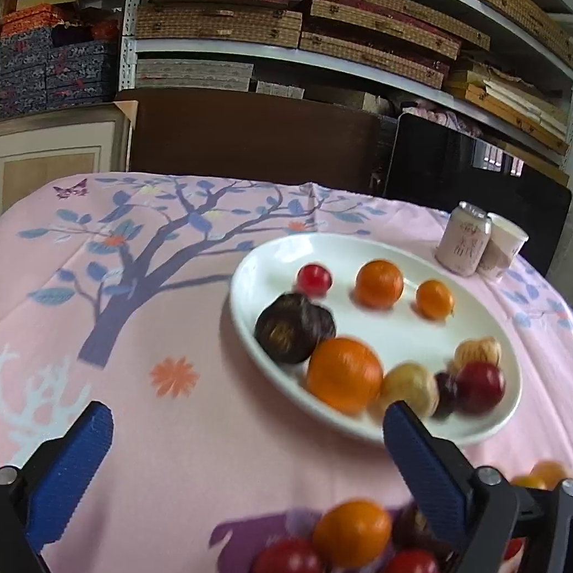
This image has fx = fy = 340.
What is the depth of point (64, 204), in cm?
41.9
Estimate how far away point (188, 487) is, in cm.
16.1
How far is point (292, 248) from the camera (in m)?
0.322
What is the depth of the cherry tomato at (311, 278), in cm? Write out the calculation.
Real size ≈ 3.0 cm
Endpoints: (298, 271), (328, 289)
Apparent size = √((328 − 298)² + (289 − 271)²) = 35 px
Distance from the camera = focal length × real size ÷ apparent size = 340 × 3.0 ÷ 35 = 29.1 cm
